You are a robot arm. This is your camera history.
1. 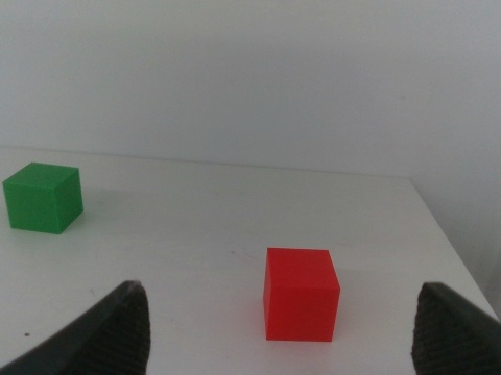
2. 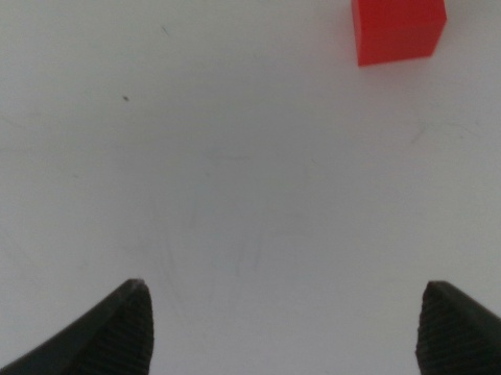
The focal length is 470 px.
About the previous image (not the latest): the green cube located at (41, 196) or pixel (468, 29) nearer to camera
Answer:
green cube located at (41, 196)
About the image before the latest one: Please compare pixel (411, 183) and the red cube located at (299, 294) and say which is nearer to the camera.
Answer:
red cube located at (299, 294)
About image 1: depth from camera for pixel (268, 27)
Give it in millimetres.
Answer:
587
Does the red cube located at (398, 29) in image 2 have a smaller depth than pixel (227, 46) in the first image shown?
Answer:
yes
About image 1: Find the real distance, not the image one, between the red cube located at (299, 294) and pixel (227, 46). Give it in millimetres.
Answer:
368
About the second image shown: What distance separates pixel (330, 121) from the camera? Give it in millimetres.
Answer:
326
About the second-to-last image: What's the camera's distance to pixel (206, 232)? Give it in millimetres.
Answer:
502
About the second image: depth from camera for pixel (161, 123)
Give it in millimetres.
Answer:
345
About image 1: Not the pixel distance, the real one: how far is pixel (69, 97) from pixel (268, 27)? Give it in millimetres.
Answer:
277
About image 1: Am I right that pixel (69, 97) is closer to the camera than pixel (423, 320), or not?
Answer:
no
